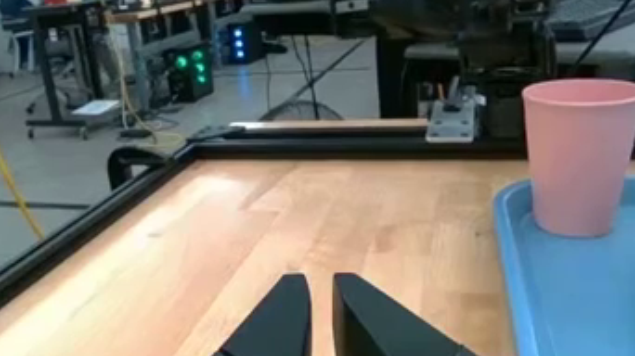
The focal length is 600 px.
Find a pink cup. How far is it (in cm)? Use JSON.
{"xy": [580, 110], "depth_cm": 41.5}
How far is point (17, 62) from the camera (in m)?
5.39
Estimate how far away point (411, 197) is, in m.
0.58
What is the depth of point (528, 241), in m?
0.46
